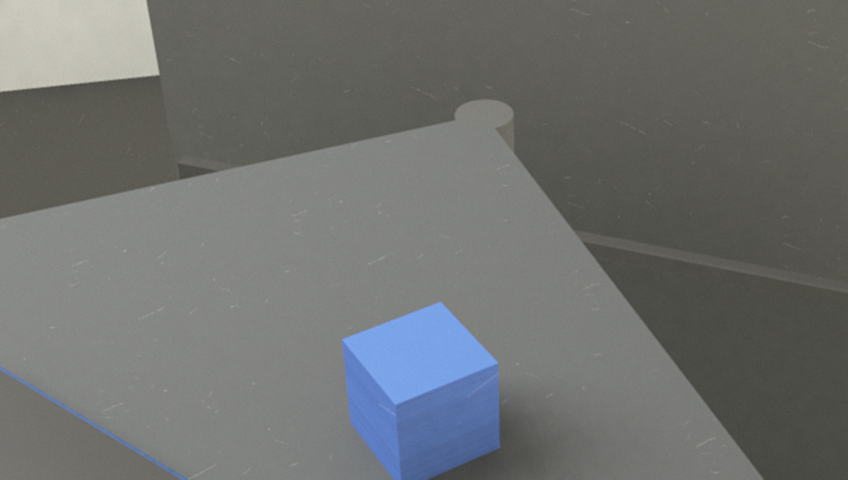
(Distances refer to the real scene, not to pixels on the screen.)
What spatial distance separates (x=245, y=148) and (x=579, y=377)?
65.3 centimetres

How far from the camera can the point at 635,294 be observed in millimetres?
702

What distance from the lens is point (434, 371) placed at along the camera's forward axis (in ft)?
1.097

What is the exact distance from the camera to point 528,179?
0.452m

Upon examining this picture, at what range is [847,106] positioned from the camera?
31.26 inches

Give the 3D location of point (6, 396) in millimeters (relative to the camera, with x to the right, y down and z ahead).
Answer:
(-110, 41, 365)

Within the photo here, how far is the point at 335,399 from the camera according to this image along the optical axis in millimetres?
370

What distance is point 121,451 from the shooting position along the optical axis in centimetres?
34.6

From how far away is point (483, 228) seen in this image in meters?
0.431

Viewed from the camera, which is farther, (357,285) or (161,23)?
(161,23)

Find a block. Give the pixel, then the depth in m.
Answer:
[422, 393], 0.328 m

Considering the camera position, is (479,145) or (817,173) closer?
(479,145)

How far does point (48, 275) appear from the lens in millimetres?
422

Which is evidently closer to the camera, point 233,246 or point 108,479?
point 108,479

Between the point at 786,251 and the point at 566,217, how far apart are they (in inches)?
5.64

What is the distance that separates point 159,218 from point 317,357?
0.296ft

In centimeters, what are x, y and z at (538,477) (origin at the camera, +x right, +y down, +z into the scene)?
(2.8, 5.9, 34.3)

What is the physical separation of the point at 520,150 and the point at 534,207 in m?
0.465
